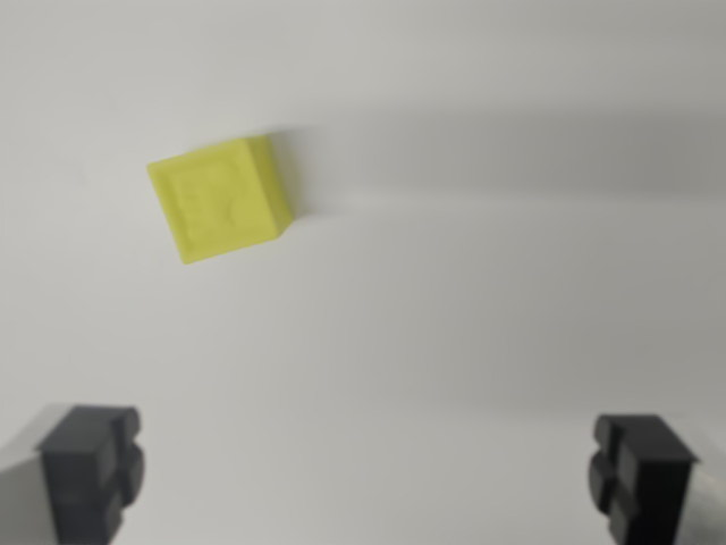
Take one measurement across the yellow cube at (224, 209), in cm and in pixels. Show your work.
Physical size ≈ 5.4 cm
Edge pixels: (207, 147), (236, 249)
Size in the image = √((236 - 207)² + (249 - 147)²) = 106 px
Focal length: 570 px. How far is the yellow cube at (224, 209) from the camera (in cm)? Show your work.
Distance = focal length × physical size / size in the image = 570 × 5.4 / 106 = 29.0 cm
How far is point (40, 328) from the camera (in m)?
0.37
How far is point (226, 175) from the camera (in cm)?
29.6
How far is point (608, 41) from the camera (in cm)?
32.2
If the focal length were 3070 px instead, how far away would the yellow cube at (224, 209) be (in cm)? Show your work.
Distance = focal length × physical size / size in the image = 3070 × 5.4 / 106 = 156.4 cm
